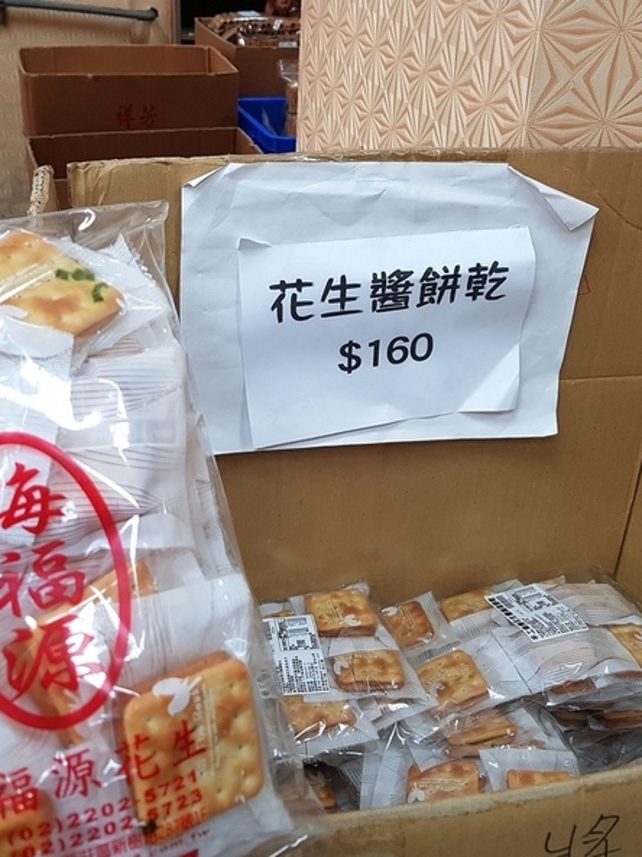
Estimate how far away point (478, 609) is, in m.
0.778
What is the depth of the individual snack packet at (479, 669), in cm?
71.9
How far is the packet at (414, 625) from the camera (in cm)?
76.8
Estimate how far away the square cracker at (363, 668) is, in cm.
72.6
